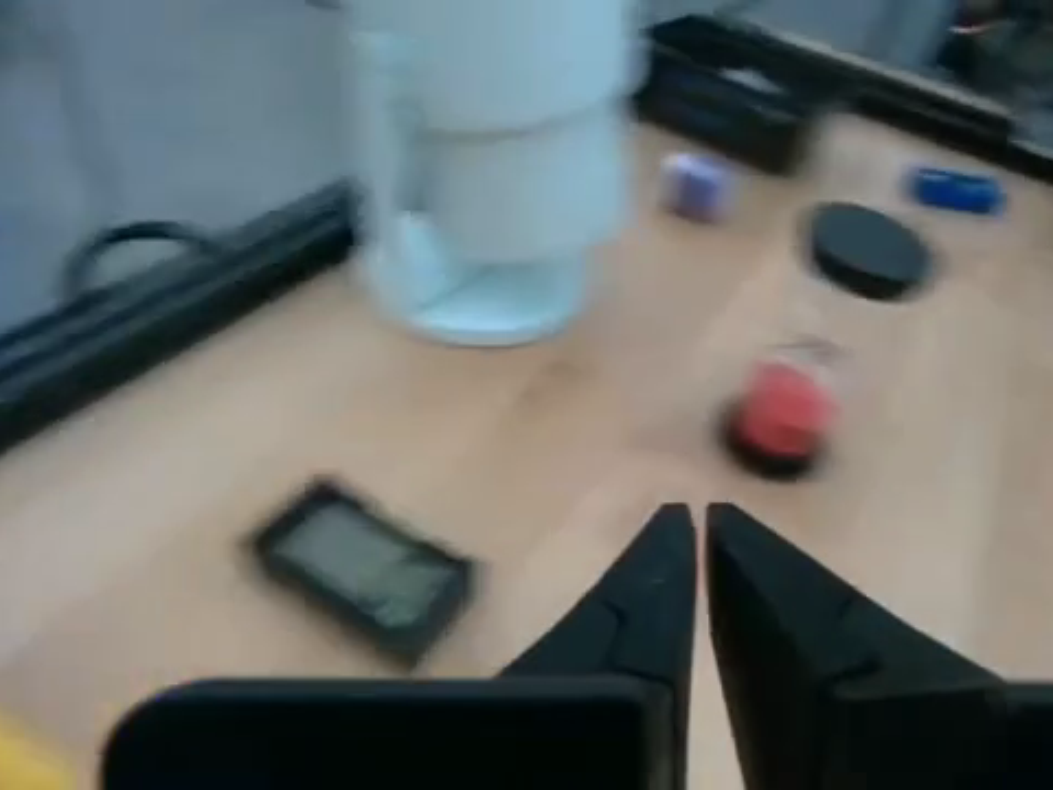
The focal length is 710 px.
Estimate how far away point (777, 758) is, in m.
0.071
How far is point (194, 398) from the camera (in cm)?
25.2
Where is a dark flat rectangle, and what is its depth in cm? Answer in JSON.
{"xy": [358, 567], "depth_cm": 20.2}
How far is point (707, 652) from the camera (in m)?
0.218
